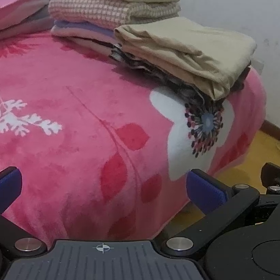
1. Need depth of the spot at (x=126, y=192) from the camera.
about 32.2 centimetres
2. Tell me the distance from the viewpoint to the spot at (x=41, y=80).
about 44.1 centimetres
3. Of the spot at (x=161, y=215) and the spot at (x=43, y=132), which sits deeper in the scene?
the spot at (x=161, y=215)
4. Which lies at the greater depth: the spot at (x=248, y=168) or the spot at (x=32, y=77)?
the spot at (x=248, y=168)
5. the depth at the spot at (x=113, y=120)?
about 37.2 centimetres
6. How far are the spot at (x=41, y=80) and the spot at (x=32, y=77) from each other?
about 2.8 centimetres
